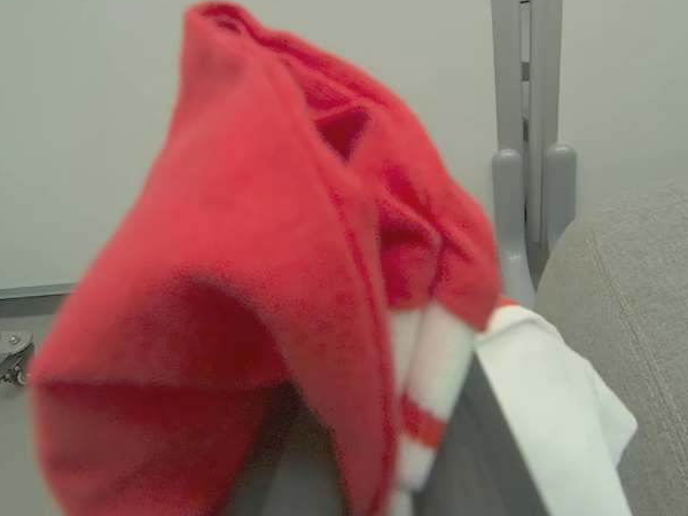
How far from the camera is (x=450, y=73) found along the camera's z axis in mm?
682

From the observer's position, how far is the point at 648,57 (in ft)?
2.095

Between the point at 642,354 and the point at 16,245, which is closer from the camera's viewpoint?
the point at 642,354

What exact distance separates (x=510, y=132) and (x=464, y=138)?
0.195 feet

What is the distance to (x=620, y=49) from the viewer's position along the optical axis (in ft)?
2.092

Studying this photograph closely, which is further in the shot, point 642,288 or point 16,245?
point 16,245

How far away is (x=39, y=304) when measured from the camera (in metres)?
1.034

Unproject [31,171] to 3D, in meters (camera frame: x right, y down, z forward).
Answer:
(-0.461, -0.128, 0.835)

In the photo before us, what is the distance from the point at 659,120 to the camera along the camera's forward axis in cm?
68.3

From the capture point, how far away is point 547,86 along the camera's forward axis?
26.65 inches

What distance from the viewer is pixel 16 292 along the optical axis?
0.990 metres

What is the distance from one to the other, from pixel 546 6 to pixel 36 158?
726 mm

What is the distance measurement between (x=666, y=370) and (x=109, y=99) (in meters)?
0.719

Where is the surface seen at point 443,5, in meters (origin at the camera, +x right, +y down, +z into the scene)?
(0.116, -0.296, 0.635)

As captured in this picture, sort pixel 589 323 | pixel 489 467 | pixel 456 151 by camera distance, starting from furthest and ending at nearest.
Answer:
1. pixel 456 151
2. pixel 589 323
3. pixel 489 467

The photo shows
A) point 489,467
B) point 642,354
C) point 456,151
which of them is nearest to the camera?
point 489,467

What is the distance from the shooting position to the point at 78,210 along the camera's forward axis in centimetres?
86.8

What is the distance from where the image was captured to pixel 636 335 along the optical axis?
0.333 metres

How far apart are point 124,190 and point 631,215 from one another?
2.253 feet

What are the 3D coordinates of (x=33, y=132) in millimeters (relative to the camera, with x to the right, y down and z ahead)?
(-438, -178, 794)

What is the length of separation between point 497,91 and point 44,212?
696 mm

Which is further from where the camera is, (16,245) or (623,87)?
(16,245)

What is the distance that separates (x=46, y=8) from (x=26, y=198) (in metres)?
0.305
